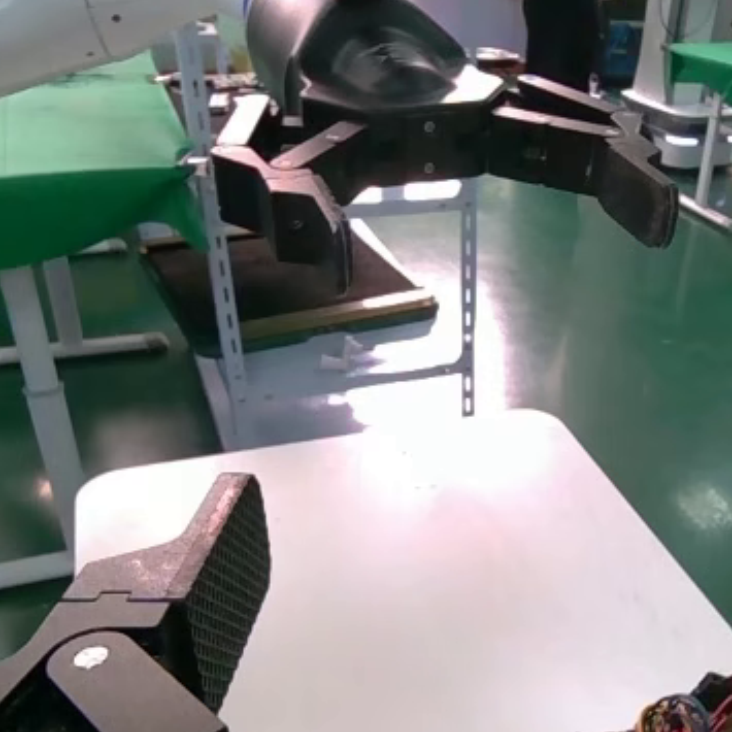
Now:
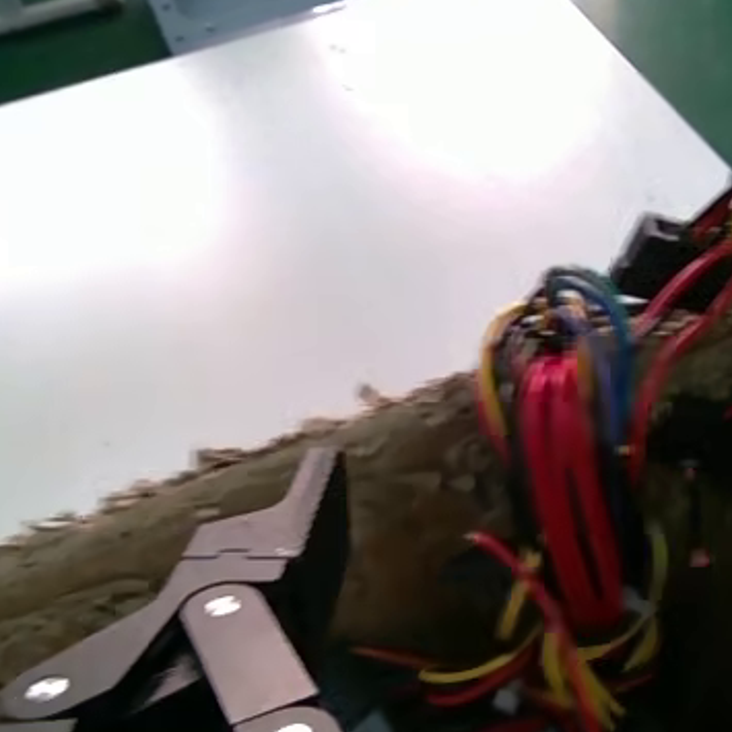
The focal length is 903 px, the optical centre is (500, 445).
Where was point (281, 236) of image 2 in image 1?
[372, 594]
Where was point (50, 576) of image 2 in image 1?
out of view
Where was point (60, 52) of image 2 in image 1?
[108, 380]
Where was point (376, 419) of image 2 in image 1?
out of view
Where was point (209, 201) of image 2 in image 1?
[316, 560]
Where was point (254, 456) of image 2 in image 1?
out of view
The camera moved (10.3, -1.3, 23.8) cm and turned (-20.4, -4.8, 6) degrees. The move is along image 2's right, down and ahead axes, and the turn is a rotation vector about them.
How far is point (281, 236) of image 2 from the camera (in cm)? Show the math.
Match in image 1: (372, 594)
Lens distortion: small
With the camera's turn undone = (372, 594) rotated by (20.4, 4.8, -6) degrees = (448, 278)
Shift in x = 448 - 281 = 167 px
Pixels from centre = 448 - 500 = -52 px
Depth = (focal length * move right - pixels from centre * move ahead) / shift = (903 * 10.3 - (-52) * 23.8) / 167 = (9300.9 - (-1237.6)) / 167 = 10538.5 / 167 = 63.1 cm
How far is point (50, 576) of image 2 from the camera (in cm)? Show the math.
Match in image 1: out of view, so can't triangulate
Estimated depth ~ 16.5 cm
